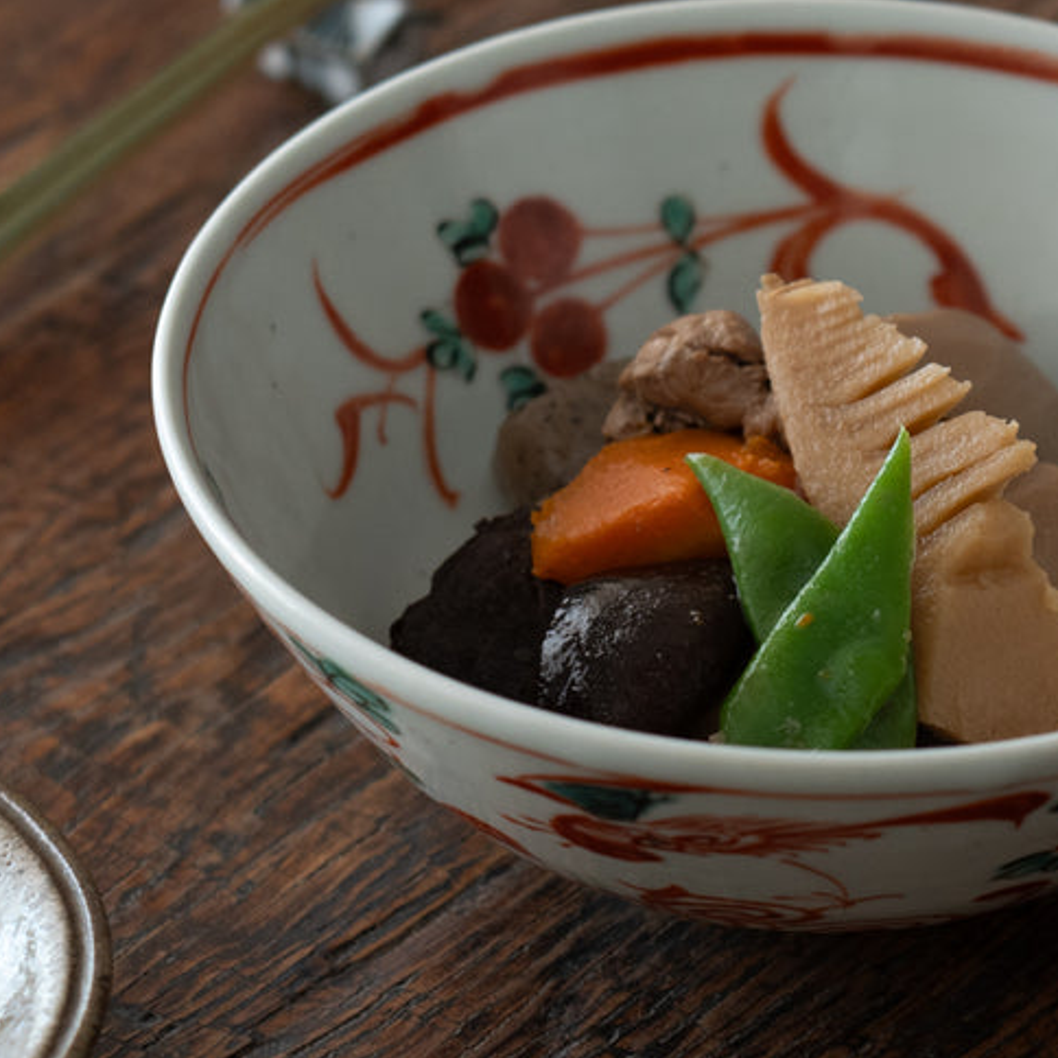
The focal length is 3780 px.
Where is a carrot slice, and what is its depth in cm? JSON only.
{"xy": [641, 503], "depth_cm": 45.0}
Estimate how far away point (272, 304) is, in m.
0.473
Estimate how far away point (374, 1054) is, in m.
0.443
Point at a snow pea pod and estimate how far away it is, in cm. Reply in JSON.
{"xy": [827, 617], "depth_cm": 43.1}
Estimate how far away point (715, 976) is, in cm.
45.2
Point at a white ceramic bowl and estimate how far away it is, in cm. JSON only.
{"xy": [914, 204], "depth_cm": 51.3}
